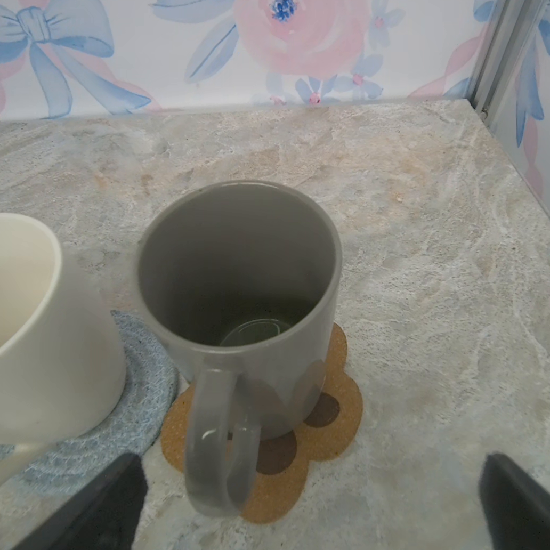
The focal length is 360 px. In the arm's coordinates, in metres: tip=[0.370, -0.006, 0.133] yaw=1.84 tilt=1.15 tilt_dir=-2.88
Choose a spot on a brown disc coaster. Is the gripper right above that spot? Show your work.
Brown disc coaster: at (320, 438)
Where the gripper would land: (304, 528)
Gap right in the picture ≈ 0.008 m
Gap up in the picture ≈ 0.040 m
Picture right, in the arm's axes = (cos(yaw), sin(yaw)) = (cos(1.84), sin(1.84)) = (-0.266, 0.964)
Picture up, in the arm's axes = (-sin(yaw), cos(yaw)) = (-0.964, -0.266)
Move = gap right × picture right + gap up × picture up = 0.008 × (-0.266, 0.964) + 0.040 × (-0.964, -0.266) = (-0.041, -0.003) m
Target = tip + move = (0.370, -0.006) + (-0.041, -0.003) = (0.329, -0.009) m
Length of the move = √((-0.041)² + (-0.003)²) = 0.041 m
Lined up (within 0.02 m)? 0.041 ≥ 0.02, so no
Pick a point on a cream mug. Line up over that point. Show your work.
Cream mug: at (15, 387)
Where the gripper would land: (304, 528)
Gap right in the picture ≈ -0.112 m
Gap up in the picture ≈ 0.035 m
Picture right, in the arm's axes = (cos(yaw), sin(yaw)) = (cos(1.84), sin(1.84)) = (-0.266, 0.964)
Picture up, in the arm's axes = (-sin(yaw), cos(yaw)) = (-0.964, -0.266)
Move = gap right × picture right + gap up × picture up = -0.112 × (-0.266, 0.964) + 0.035 × (-0.964, -0.266) = (-0.004, -0.117) m
Target = tip + move = (0.370, -0.006) + (-0.004, -0.117) = (0.366, -0.123) m
Length of the move = √((-0.004)² + (-0.117)²) = 0.117 m
Lined up to begin with (within 0.02 m)? 0.117 ≥ 0.02, so no
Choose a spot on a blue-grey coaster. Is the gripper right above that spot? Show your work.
Blue-grey coaster: at (64, 470)
Where the gripper would land: (304, 528)
Gap right in the picture ≈ -0.133 m
Gap up in the picture ≈ 0.025 m
Picture right, in the arm's axes = (cos(yaw), sin(yaw)) = (cos(1.84), sin(1.84)) = (-0.266, 0.964)
Picture up, in the arm's axes = (-sin(yaw), cos(yaw)) = (-0.964, -0.266)
Move = gap right × picture right + gap up × picture up = -0.133 × (-0.266, 0.964) + 0.025 × (-0.964, -0.266) = (0.011, -0.135) m
Target = tip + move = (0.370, -0.006) + (0.011, -0.135) = (0.381, -0.141) m
Length of the move = √(0.011² + (-0.135)²) = 0.135 m
Lined up (within 0.02 m)? 0.135 ≥ 0.02, so no
